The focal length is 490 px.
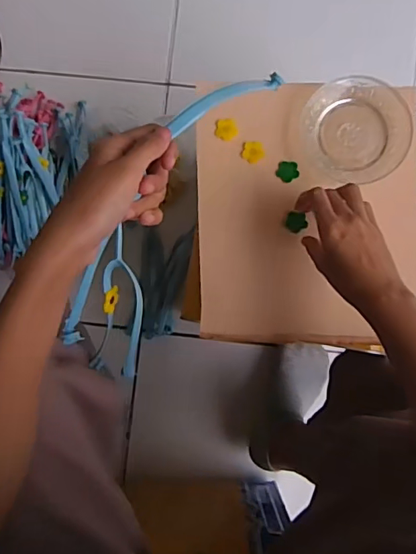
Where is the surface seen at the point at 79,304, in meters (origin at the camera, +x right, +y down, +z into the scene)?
(-0.101, 0.021, 0.383)

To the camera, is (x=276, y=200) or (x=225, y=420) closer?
(x=276, y=200)

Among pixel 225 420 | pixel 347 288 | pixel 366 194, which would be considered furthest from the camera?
pixel 225 420

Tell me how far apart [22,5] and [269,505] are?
0.884 metres

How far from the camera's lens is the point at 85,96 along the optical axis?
30.66 inches

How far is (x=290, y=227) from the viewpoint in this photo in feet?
1.760

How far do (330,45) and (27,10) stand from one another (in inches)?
20.78

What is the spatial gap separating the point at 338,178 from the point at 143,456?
0.493 m

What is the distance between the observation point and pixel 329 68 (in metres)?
0.869

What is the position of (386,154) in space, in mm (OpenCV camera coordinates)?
(188, -129, 528)

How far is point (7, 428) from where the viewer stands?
324 mm

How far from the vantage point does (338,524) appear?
1.485 feet

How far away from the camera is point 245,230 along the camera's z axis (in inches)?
21.28

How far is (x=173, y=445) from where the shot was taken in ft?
2.408

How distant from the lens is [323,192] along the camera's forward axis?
18.40 inches

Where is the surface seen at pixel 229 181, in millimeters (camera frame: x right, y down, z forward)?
(24, -105, 540)

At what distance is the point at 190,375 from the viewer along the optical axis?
2.444 ft

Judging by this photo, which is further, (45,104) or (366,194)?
(45,104)

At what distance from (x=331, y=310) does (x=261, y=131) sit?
20.9 centimetres

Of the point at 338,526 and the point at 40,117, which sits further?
the point at 40,117

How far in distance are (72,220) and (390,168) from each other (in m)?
0.360

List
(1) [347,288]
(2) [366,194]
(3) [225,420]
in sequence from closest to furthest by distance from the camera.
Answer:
(1) [347,288] → (2) [366,194] → (3) [225,420]

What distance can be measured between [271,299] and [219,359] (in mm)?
236
